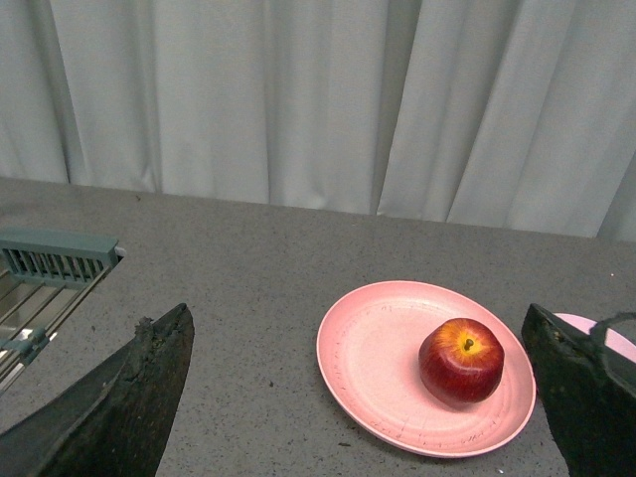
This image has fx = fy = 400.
The separation between the fingertips and the apple measures 302 millimetres.
To line up with the plate at 372,333, the gripper must shift right.
The remaining forward travel before the fingers are even with the plate at 372,333 is 280 millimetres.
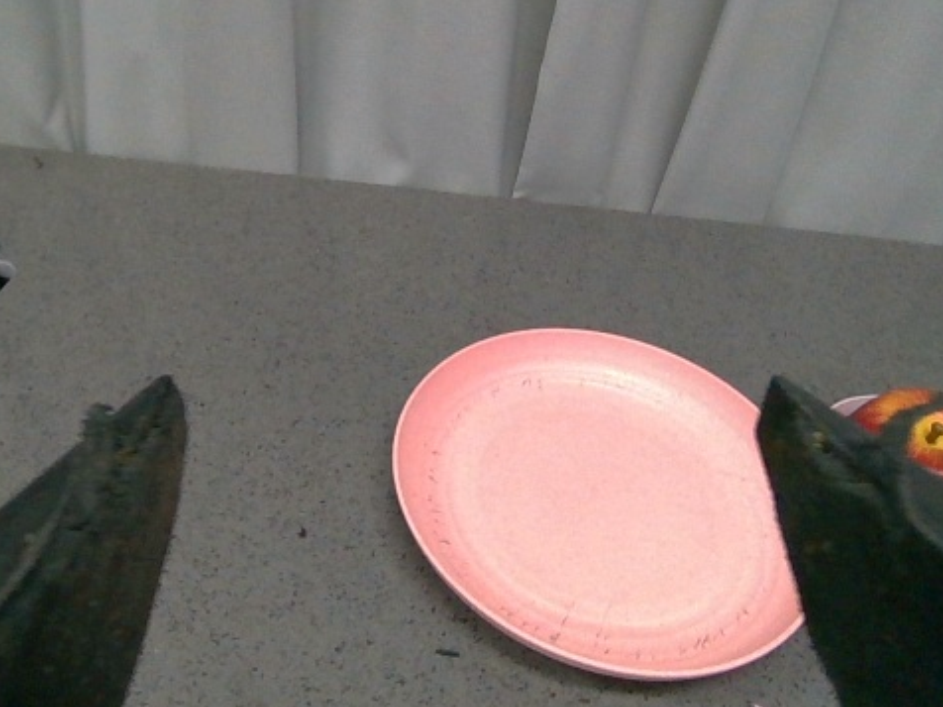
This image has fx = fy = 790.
The separation between the fingertips and the plate at 581,482 measures 377 millimetres.
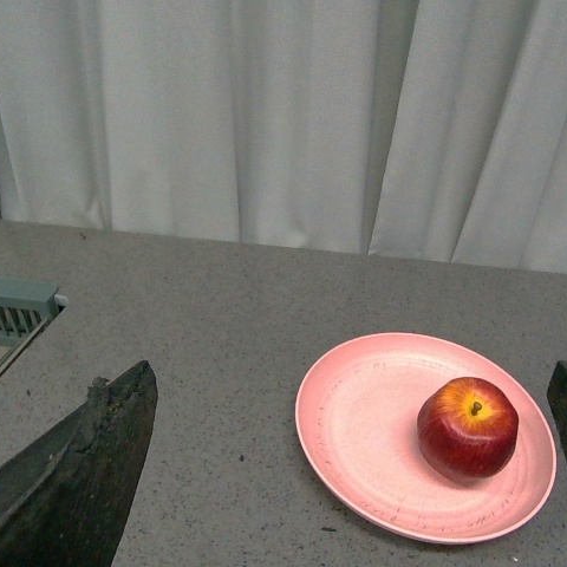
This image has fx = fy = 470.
The separation between the fingertips and the apple measures 300 millimetres.
